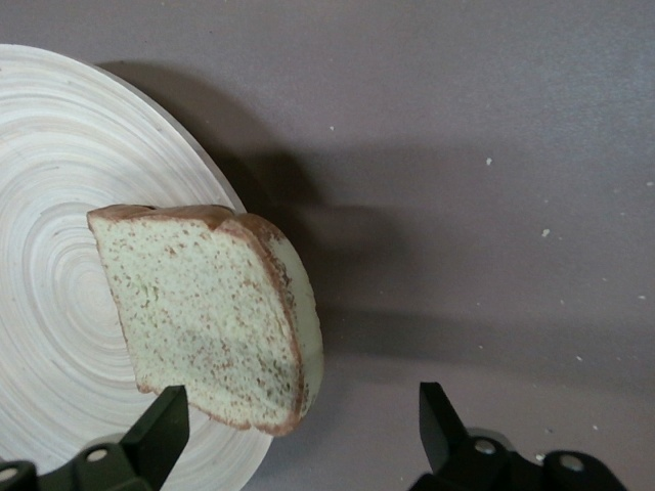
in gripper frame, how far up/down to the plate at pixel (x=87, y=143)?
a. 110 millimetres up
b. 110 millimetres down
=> a
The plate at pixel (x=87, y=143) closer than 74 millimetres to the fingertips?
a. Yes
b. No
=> b
